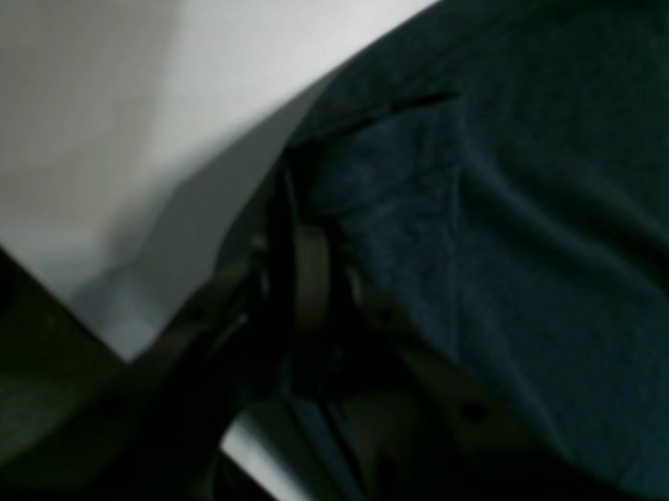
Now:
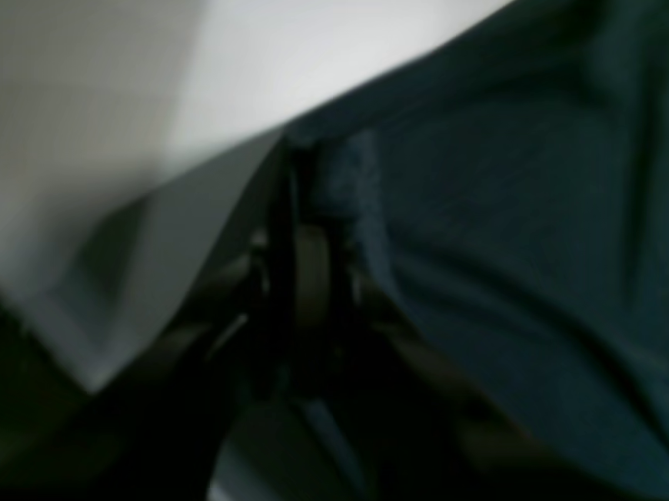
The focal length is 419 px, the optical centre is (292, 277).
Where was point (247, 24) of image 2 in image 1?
out of view
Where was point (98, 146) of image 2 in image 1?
[91, 33]
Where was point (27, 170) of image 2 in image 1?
[1, 65]
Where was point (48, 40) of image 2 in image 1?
out of view
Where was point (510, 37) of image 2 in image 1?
out of view
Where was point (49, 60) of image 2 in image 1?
out of view
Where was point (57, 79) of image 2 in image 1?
out of view
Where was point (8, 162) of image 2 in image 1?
out of view
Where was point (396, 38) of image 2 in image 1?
out of view
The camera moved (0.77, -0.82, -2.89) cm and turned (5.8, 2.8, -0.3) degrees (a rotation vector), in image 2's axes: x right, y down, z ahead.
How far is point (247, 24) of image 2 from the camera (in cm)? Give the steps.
Match in image 1: out of view, so can't triangulate
Depth by eye ≈ 15.2 cm
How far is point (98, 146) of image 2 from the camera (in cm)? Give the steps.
Match in image 1: (91, 33)
Lens distortion: small
Corrected for the turn = (91, 33) rotated by (-5.8, -2.8, 0.3) degrees = (78, 81)
Shift in y = 81 - 146 = -65 px
Pixels from centre = 81 - 277 = -196 px
Depth = (focal length × move down - pixels from centre × move ahead) / shift = (419 × (-0.82) - (-196) × (-2.89)) / (-65) = (-343.58 - 566.44) / (-65) = -910.02 / (-65) = 14.0 cm
